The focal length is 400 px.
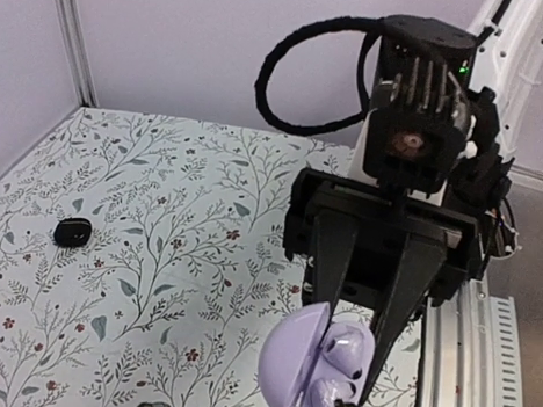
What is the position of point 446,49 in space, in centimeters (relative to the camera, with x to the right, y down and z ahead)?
(9.9, -8.7, 19.8)

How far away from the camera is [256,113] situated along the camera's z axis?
76.6 cm

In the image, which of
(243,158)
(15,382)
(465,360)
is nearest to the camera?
(15,382)

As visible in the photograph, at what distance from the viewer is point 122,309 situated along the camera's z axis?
0.426 metres

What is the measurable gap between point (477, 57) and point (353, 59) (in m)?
0.380

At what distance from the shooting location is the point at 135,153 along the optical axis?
0.653 meters

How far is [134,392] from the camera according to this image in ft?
1.153

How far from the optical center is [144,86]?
789 mm

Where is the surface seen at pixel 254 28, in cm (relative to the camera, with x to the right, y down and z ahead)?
(-2.6, -31.0, 65.5)

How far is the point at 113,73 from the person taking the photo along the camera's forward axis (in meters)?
0.788

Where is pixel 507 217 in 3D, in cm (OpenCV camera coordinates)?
(38.3, 1.9, 56.6)

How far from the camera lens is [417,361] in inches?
15.41

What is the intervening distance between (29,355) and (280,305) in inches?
11.72

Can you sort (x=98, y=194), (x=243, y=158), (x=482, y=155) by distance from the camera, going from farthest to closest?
(x=243, y=158) > (x=98, y=194) > (x=482, y=155)

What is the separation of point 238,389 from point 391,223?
270mm

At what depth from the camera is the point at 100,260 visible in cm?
47.6

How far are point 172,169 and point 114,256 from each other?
18.9cm

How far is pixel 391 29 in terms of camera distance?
149 millimetres

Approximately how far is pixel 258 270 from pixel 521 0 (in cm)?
41.0

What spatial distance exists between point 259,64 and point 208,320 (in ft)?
1.563

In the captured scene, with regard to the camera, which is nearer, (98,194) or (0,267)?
(0,267)

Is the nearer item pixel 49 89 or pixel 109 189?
pixel 109 189

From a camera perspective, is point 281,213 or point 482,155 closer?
point 482,155
